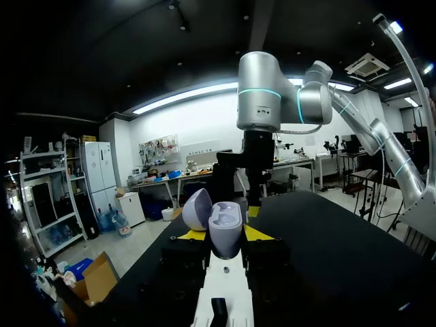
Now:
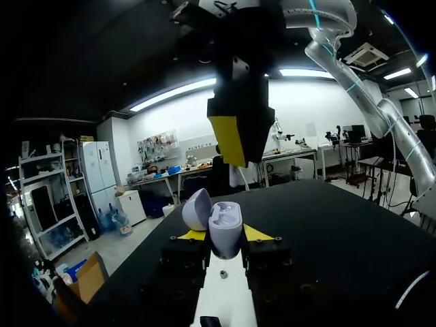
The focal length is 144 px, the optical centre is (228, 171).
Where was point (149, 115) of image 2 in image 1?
[151, 118]
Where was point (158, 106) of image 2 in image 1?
[160, 110]
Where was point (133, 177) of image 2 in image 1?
[133, 179]
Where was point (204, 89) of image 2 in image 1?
[207, 95]
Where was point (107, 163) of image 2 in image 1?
[108, 164]
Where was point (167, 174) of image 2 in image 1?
[167, 177]
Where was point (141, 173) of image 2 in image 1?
[141, 175]
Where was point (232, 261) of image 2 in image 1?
[232, 260]
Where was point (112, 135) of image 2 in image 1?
[114, 136]
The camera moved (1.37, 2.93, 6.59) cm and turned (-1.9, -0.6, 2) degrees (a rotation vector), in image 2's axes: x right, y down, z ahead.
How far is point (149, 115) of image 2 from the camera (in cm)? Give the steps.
Same point in image 1: (151, 118)
Lens distortion: too large to triangulate
Depth ≈ 309.9 cm
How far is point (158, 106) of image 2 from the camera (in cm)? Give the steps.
Same point in image 1: (160, 110)
Lens distortion: too large to triangulate
Depth ≈ 306.1 cm
